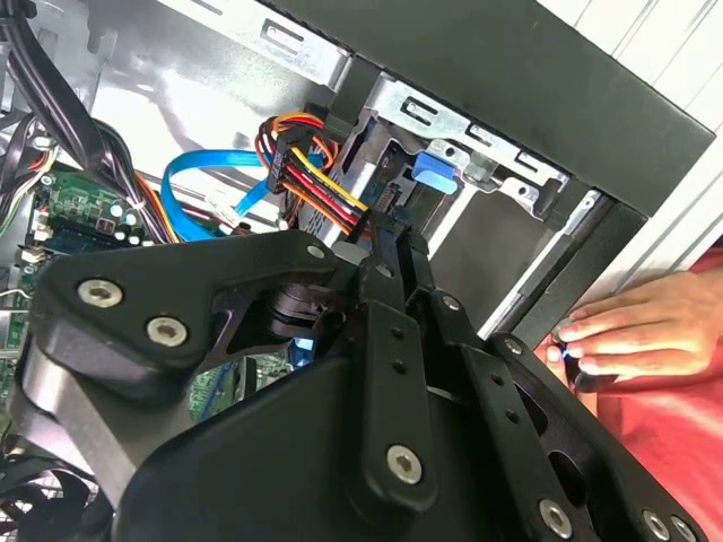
What's the distance from my viewpoint to the surface at (677,413)? Give it in inches.
22.8
Camera-to-surface at (566,230) range? Give it in inches.
7.0
So how far away from us is the surface at (319,413) in this picture? Give it in inches.
2.9
The surface at (510,393) is how far from the camera? Give it in inches.
3.5
